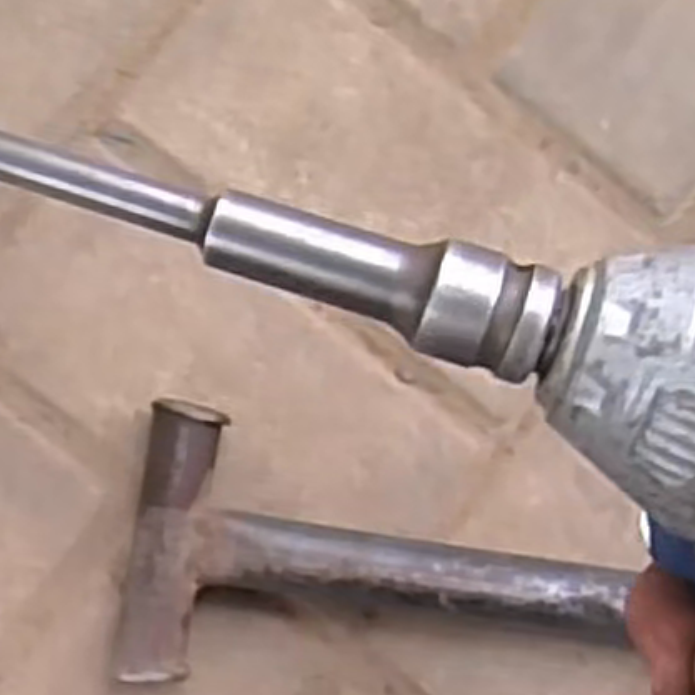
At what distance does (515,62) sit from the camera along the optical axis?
48.3 cm

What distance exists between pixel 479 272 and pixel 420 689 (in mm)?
267

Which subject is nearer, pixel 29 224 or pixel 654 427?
pixel 654 427

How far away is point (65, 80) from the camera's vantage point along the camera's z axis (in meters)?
0.457

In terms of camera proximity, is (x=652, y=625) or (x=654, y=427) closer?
(x=654, y=427)

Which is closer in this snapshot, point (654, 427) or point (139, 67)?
point (654, 427)

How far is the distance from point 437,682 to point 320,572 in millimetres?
70

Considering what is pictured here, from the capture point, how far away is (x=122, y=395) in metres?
0.460

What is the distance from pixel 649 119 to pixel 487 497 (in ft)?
0.503

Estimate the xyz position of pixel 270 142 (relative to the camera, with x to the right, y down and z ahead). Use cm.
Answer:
(-2.9, -7.6, 47.1)

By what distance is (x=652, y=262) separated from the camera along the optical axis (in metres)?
0.243

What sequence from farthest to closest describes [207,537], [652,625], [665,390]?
1. [207,537]
2. [652,625]
3. [665,390]

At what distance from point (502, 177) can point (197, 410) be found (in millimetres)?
145

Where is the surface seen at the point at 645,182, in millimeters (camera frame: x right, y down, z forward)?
(110, -61, 487)

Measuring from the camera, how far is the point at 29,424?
45.6 centimetres

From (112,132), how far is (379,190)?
0.333 ft

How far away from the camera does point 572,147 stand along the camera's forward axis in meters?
0.485

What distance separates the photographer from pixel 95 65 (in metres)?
0.460

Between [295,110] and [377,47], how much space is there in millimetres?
39

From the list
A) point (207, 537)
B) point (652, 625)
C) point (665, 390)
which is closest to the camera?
point (665, 390)

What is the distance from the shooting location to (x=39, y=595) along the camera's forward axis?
451 millimetres

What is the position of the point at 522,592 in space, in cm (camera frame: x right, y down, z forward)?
(6.1, 8.6, 44.5)

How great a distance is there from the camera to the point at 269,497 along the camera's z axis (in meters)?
0.467
